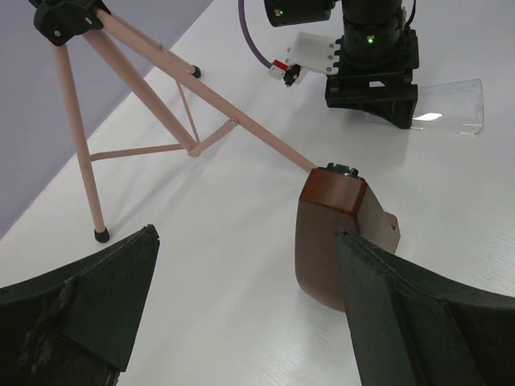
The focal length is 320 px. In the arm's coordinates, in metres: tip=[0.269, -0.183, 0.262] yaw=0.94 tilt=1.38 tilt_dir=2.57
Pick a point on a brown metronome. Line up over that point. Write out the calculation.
Brown metronome: at (336, 200)
Spot straight below the gripper: (318, 312)
Offset right in the picture ≈ 0.041 m
Offset up in the picture ≈ 0.036 m
Picture right, in the arm's axes = (cos(yaw), sin(yaw)) = (cos(0.94), sin(0.94)) = (0.590, 0.808)
Picture up, in the arm's axes = (-sin(yaw), cos(yaw)) = (-0.808, 0.590)
Move = offset right × picture right + offset up × picture up = 0.041 × (0.590, 0.808) + 0.036 × (-0.808, 0.590) = (-0.005, 0.054) m
Goal = tip + move = (0.269, -0.183) + (-0.005, 0.054) = (0.264, -0.129) m
Distance to move = √((-0.005)² + 0.054²) = 0.054 m
Lined up before the move (within 0.02 m)? 0.054 ≥ 0.02, so no
